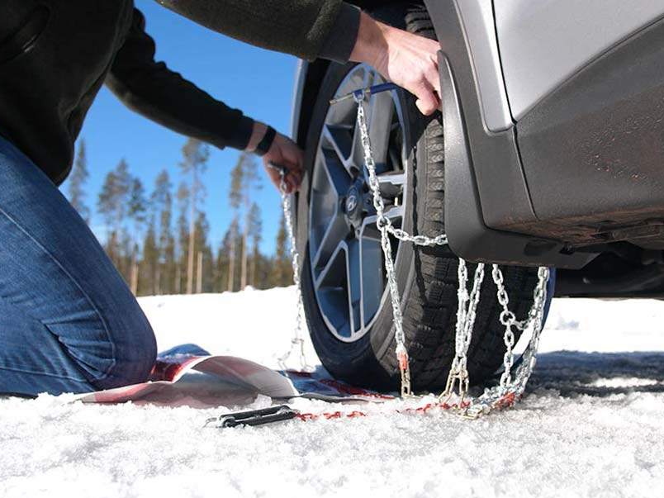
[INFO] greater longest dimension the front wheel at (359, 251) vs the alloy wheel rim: front wheel
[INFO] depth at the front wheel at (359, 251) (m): 1.56
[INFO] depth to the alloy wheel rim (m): 1.56
